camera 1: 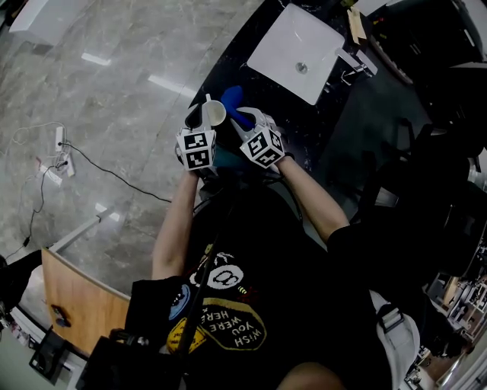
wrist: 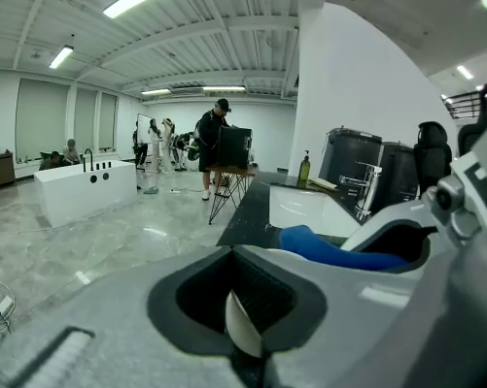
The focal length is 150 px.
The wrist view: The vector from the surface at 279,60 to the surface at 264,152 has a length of 2.58 meters.
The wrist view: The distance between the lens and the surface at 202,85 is 3.71 meters.
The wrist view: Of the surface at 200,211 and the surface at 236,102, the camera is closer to the surface at 200,211.
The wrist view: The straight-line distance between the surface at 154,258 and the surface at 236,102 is 4.55 meters.
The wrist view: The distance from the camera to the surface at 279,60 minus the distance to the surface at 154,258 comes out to 1.19 meters.
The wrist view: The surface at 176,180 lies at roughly 3.40 meters from the camera.
